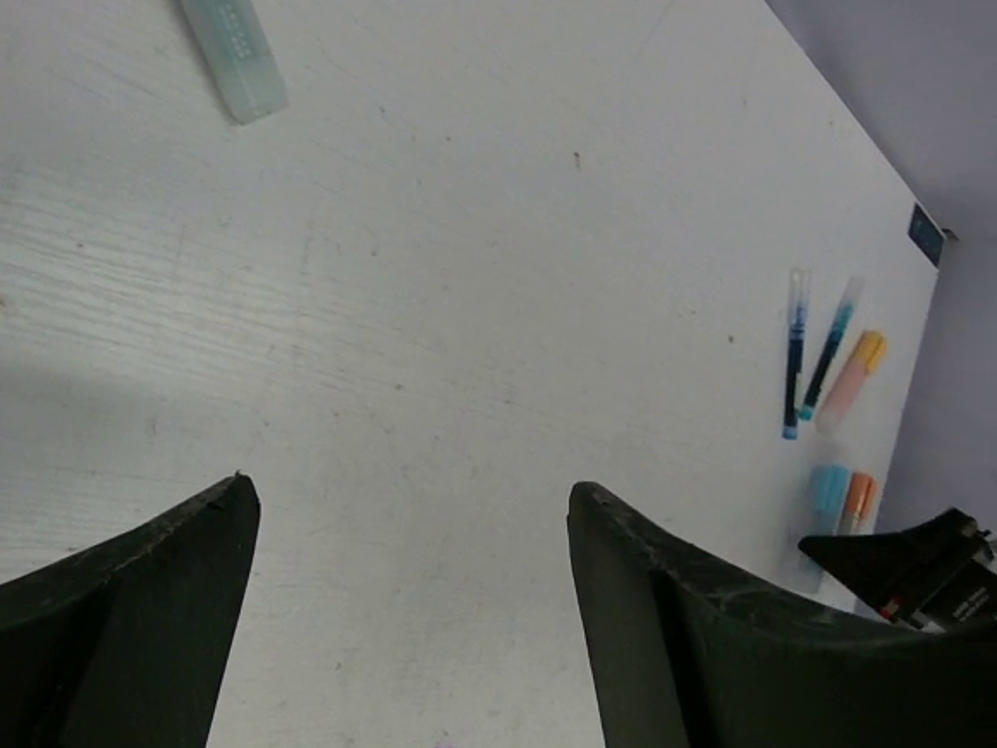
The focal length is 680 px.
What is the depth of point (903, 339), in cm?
70.0
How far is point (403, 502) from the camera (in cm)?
33.3
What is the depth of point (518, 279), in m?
0.35
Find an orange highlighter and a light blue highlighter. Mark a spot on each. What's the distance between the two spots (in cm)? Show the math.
Orange highlighter: at (865, 360), depth ≈ 62.0 cm
Light blue highlighter: at (227, 30), depth ≈ 23.4 cm
Difference across the image ≈ 47.9 cm
Depth difference = 62.0 - 23.4 = 38.6 cm
Straight-line distance = √(difference across the image² + depth difference²) = √(47.9² + 38.6²) = 61.5 cm
